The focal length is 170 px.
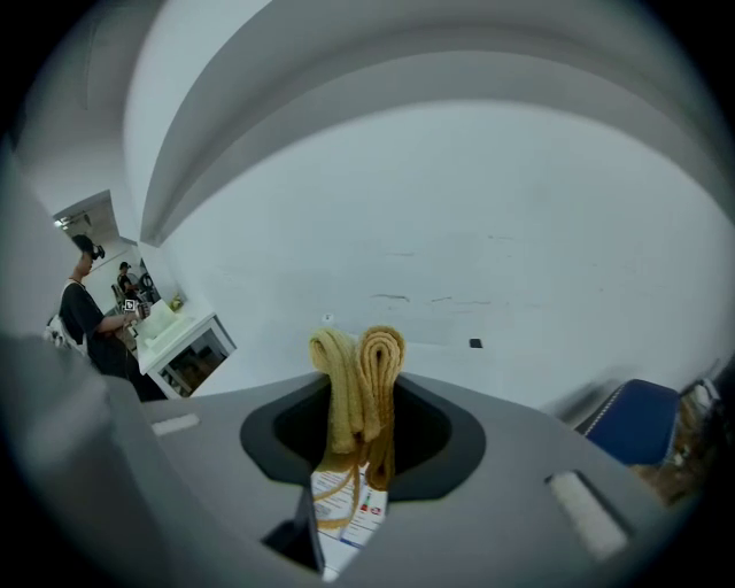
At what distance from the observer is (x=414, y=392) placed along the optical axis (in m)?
0.076

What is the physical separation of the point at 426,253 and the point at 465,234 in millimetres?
73

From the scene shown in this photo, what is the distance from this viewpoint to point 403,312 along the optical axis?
0.377 metres

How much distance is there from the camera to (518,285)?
10.10 inches

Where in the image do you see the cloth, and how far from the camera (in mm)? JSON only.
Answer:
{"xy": [357, 380], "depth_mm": 87}

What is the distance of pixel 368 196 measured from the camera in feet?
0.927

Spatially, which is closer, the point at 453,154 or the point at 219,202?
the point at 453,154

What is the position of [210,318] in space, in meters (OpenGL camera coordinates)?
(-1.035, -0.201, -0.908)

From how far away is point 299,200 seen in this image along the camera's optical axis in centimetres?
33.0

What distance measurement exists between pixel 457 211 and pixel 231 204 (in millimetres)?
586

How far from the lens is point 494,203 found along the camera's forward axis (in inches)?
8.50

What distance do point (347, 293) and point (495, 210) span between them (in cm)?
33.6

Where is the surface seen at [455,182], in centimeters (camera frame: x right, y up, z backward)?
(13.3, 16.2, -22.3)

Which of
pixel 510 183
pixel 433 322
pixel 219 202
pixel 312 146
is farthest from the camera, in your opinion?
pixel 219 202

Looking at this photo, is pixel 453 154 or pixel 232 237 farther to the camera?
pixel 232 237

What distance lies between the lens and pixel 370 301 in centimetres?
39.4

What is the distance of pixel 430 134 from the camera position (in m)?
0.200

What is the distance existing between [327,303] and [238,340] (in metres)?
0.954
